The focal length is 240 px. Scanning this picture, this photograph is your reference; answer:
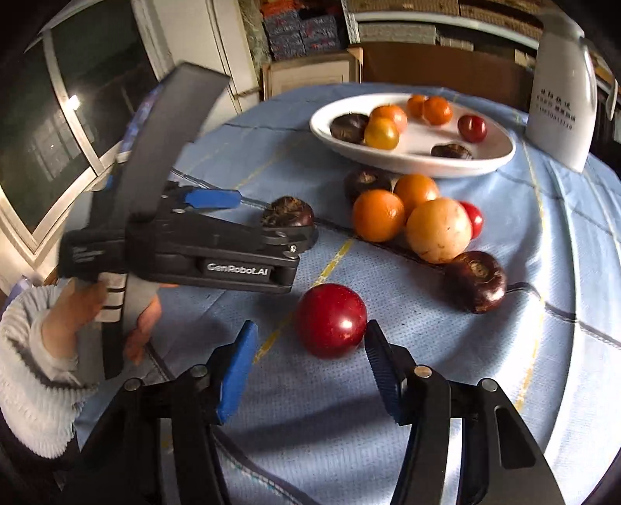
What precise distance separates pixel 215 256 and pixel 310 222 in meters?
0.088

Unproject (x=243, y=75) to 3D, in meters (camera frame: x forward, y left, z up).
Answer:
(1.100, 0.425, 1.175)

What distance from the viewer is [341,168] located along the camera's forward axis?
0.784 ft

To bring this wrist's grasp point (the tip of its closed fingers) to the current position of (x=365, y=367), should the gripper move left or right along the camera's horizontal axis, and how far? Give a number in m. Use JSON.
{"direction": "right", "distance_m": 0.027}

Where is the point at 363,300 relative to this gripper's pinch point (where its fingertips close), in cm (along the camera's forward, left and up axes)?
(1.3, -3.0, 1.4)

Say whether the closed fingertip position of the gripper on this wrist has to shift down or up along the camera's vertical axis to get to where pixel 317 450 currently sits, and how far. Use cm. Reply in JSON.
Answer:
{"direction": "down", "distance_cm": 5.5}

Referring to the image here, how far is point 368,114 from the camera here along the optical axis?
309mm

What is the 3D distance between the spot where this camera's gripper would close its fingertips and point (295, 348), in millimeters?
16

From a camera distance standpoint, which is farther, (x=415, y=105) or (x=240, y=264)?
(x=415, y=105)

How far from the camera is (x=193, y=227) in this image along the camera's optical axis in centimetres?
10.2

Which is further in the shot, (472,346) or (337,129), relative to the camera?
(337,129)

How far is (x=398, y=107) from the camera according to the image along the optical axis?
0.754ft

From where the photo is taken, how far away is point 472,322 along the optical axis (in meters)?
0.117

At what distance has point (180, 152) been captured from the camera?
84mm

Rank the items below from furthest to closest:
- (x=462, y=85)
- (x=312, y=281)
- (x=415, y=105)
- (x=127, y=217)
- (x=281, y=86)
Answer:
(x=281, y=86)
(x=462, y=85)
(x=415, y=105)
(x=312, y=281)
(x=127, y=217)

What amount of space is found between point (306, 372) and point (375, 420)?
1.82 inches

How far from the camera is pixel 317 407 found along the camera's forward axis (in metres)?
0.108

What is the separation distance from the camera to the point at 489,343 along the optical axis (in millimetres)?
104

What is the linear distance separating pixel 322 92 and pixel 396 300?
1.928 feet

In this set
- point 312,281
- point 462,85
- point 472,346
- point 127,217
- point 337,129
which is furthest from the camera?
point 462,85

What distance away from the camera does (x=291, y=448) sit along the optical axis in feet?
0.310

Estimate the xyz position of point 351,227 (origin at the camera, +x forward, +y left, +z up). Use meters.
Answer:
(0.183, -0.031, 0.029)

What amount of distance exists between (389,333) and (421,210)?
7.5 cm

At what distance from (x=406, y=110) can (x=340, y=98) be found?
205 millimetres

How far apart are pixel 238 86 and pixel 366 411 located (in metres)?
1.623

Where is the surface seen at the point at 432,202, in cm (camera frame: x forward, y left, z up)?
(12.9, -7.4, 3.8)

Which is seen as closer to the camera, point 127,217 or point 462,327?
point 127,217
